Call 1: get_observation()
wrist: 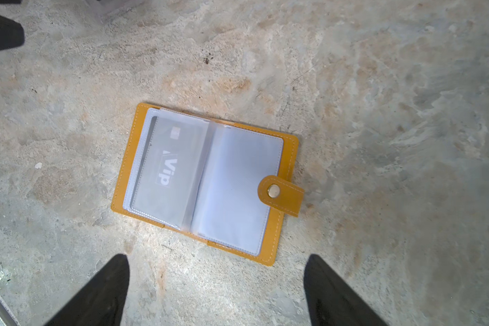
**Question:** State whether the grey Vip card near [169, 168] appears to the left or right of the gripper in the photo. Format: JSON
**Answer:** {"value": "left"}

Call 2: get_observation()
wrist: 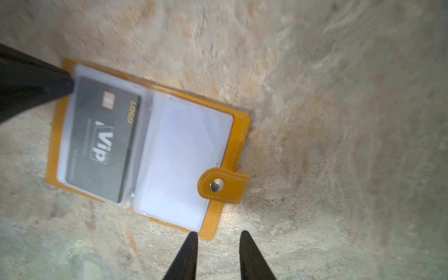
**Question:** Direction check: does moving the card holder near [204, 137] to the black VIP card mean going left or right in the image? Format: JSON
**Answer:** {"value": "left"}

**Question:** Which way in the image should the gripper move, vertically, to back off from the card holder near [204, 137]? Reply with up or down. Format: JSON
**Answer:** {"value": "down"}

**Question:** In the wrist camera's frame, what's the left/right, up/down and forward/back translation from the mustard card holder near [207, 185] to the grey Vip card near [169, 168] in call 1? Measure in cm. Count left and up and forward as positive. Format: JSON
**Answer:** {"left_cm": 4, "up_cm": 1, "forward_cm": 1}

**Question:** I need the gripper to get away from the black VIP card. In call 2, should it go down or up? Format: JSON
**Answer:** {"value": "down"}

